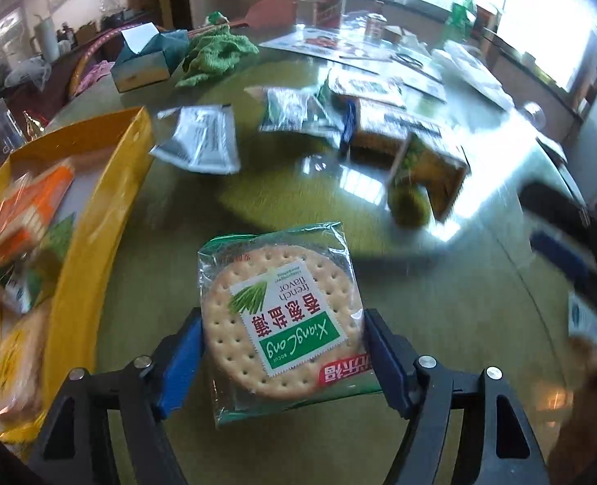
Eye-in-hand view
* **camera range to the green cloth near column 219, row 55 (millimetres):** 248
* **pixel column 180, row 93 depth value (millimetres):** 234
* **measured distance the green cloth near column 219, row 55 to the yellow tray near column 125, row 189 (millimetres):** 242
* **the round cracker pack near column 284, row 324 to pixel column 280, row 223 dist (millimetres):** 78
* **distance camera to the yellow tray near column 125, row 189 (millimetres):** 130
